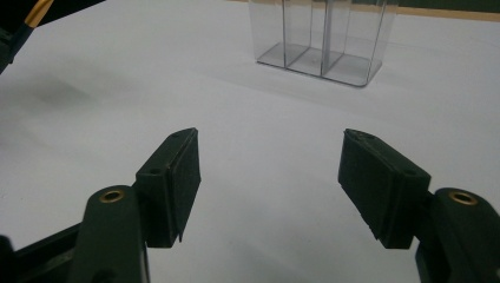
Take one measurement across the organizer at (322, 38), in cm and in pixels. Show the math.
Actual size ≈ 12.9 cm
Edges: (254, 43), (386, 43)
Apparent size = 386 - 254 = 132 px
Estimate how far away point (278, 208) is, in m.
0.161
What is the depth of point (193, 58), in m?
0.326
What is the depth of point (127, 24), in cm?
45.1
